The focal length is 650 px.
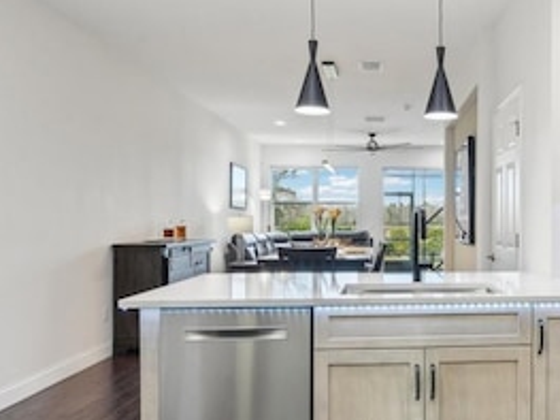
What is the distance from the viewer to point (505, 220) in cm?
414

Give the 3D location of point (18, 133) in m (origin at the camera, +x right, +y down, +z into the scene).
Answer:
(-1.61, -0.48, 4.67)

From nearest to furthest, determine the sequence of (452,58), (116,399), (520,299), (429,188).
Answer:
(520,299), (116,399), (452,58), (429,188)

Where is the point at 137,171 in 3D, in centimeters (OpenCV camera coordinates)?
(-128, -35, 667)

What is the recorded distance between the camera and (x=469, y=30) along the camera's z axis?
4.92m

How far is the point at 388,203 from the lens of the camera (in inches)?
503

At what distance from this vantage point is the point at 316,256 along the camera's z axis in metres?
7.35

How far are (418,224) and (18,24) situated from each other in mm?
3064

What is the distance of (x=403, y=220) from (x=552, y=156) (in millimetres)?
9635

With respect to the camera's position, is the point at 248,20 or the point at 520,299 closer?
the point at 520,299

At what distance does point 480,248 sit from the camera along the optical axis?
515 cm

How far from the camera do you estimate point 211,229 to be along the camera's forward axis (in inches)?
371

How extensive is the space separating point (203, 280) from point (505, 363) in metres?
1.49

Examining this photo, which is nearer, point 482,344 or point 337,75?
point 482,344

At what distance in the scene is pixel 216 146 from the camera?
9.65 metres

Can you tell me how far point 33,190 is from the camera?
4812mm

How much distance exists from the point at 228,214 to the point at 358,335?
26.2 feet

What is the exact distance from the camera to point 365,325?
2.54 m

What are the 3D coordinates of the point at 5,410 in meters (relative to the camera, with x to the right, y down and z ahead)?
(-1.61, 1.23, 4.37)

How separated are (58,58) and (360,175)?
8325 mm

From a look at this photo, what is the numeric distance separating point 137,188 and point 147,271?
107 centimetres

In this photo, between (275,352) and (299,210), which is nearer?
(275,352)

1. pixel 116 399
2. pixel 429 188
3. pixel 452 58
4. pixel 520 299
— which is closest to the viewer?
pixel 520 299
